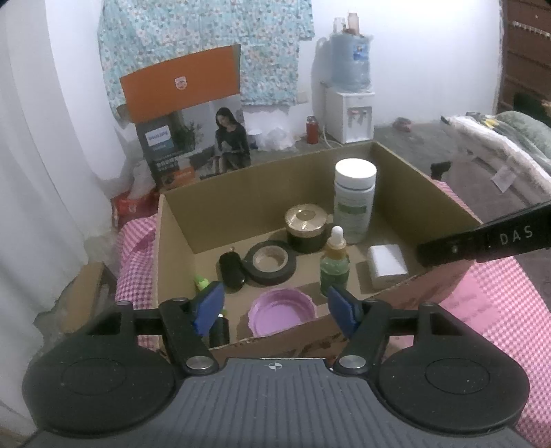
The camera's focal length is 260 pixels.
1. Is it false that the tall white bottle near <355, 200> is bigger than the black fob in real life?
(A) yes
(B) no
B
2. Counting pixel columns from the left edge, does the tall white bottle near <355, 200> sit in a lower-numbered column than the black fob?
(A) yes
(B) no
B
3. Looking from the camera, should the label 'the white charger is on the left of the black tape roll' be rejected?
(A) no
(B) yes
B
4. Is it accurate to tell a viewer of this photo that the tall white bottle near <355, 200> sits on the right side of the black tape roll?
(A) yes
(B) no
A
